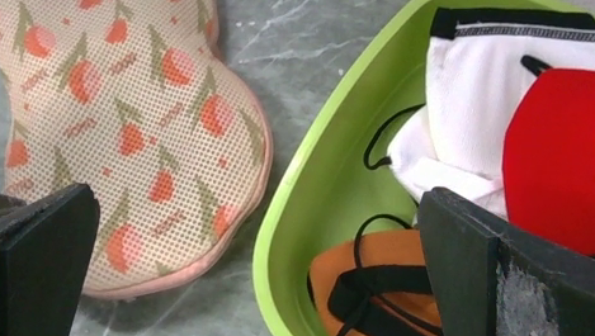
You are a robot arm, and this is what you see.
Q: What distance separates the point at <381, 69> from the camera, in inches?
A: 14.2 inches
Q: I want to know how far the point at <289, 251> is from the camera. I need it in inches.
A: 13.1 inches
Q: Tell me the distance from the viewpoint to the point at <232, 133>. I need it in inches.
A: 13.9 inches
